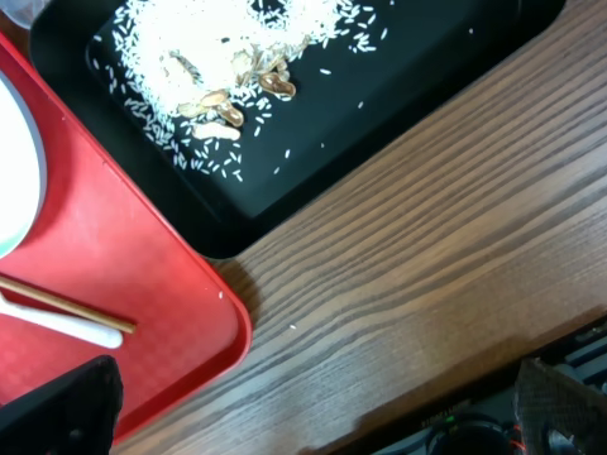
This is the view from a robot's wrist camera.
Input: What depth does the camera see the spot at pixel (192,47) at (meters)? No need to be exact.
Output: 0.27 meters.
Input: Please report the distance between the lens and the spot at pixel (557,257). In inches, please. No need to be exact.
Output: 12 inches.
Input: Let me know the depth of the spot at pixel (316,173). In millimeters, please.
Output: 292 millimeters.
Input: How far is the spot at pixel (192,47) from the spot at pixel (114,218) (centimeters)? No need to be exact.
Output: 14 centimeters.
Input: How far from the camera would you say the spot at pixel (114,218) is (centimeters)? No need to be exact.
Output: 33 centimeters.
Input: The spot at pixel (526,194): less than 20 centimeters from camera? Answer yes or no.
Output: No.
